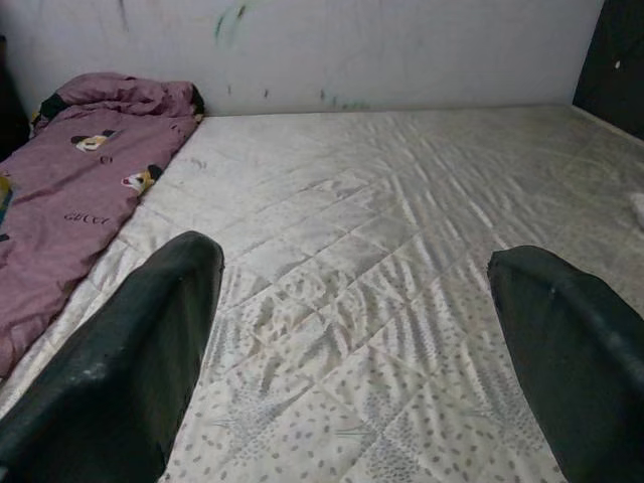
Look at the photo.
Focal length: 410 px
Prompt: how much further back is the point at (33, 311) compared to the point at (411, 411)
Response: Around 130 mm.

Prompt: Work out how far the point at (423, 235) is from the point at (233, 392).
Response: Around 447 mm.

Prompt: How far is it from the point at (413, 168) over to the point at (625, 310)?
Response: Around 979 mm.

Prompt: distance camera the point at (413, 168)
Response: Around 1015 mm.

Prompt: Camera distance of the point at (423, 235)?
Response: Around 776 mm.

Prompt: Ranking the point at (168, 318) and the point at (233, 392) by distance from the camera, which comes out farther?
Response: The point at (233, 392).

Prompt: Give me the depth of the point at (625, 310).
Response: Around 68 mm.

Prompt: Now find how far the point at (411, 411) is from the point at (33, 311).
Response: Around 561 mm.

